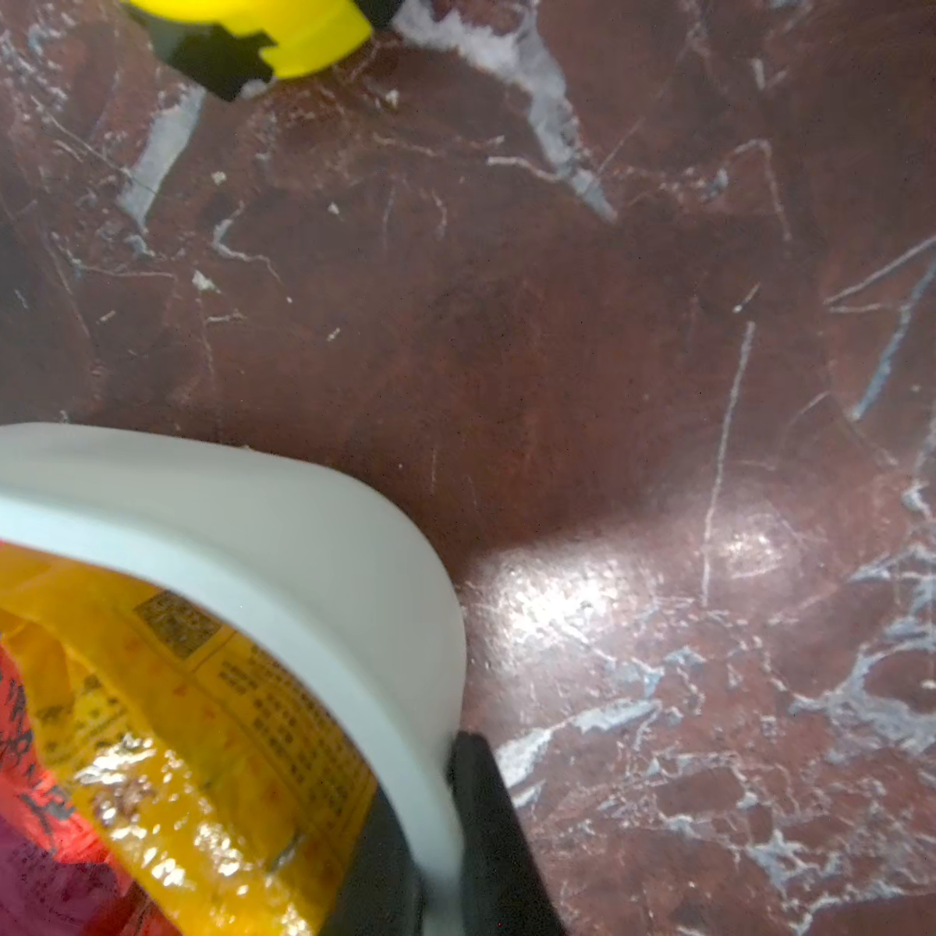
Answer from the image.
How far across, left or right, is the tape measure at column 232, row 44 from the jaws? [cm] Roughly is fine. Left 4 centimetres
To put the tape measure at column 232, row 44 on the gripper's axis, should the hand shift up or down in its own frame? Up
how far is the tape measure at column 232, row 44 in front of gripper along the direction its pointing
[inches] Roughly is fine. 2 inches
